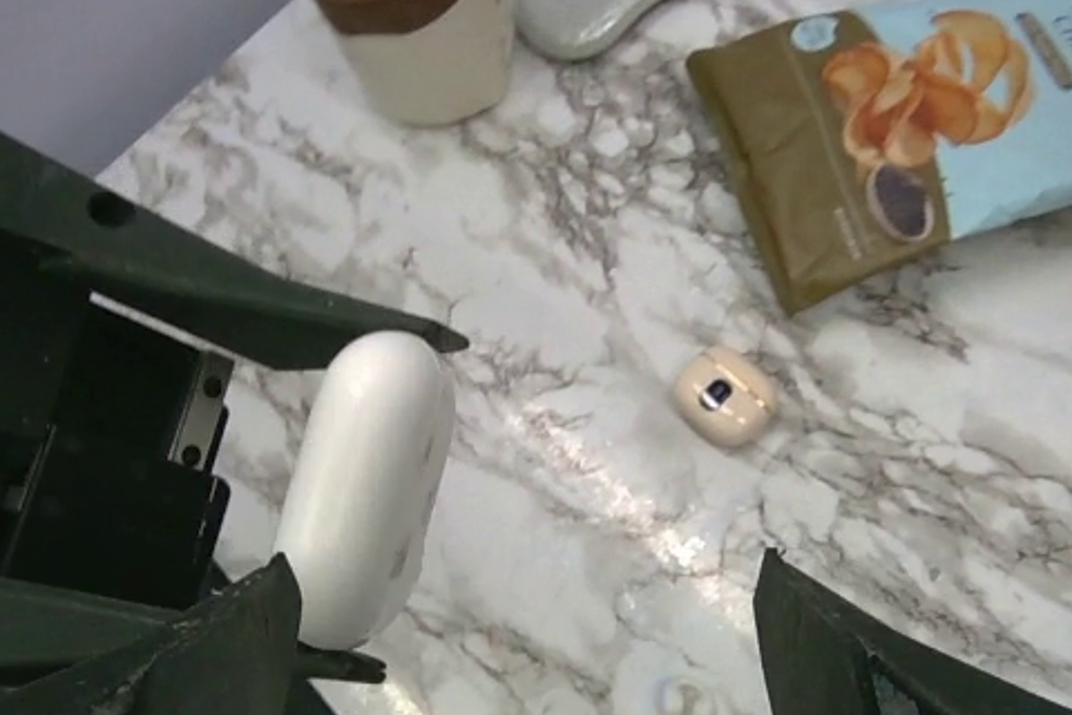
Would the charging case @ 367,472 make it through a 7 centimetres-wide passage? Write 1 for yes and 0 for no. 1
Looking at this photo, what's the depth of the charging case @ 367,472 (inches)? 6.8 inches
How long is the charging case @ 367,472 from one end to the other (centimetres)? 6.5 centimetres
